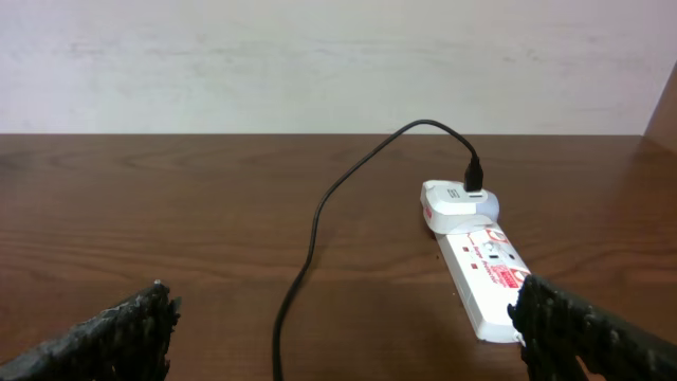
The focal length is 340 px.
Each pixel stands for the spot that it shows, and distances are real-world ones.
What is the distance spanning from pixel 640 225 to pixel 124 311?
0.502m

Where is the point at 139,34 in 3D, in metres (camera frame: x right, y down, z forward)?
(-0.307, -0.242, 0.533)

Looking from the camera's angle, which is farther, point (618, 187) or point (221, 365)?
point (618, 187)

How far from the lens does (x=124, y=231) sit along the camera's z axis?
0.386 m

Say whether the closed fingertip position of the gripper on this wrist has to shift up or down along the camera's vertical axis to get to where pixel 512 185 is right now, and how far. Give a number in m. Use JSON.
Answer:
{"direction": "up", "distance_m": 0.039}

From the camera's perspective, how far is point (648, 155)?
53.2cm

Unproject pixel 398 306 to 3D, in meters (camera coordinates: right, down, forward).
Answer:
(0.054, 0.101, 0.296)

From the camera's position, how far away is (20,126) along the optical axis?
24.27 inches

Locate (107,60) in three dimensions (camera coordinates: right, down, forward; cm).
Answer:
(-37.2, -20.9, 55.4)

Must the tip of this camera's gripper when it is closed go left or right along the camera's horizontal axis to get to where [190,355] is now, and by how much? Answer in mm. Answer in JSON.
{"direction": "left", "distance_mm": 109}

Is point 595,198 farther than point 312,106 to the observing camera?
No

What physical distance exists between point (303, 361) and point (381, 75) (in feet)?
1.482

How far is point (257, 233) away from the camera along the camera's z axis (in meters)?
0.380

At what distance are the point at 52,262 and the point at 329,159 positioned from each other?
1.170 ft

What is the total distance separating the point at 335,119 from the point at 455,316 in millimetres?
404

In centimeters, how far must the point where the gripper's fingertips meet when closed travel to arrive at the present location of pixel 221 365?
20.2

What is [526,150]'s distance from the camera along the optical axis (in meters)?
0.550

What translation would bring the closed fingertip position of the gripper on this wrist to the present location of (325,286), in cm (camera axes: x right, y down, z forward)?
(-0.9, 5.5, 22.1)

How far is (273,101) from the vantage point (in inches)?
23.13

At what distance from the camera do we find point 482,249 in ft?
1.042

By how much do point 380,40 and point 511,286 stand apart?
409mm

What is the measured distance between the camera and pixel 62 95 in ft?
1.923

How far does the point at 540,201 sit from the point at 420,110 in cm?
24.9

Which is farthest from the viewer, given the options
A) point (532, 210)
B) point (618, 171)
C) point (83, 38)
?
point (83, 38)

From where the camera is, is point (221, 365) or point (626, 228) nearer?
point (221, 365)

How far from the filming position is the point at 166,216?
40.9 centimetres

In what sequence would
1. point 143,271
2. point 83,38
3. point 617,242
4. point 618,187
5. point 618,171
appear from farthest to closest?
point 83,38 → point 618,171 → point 618,187 → point 617,242 → point 143,271
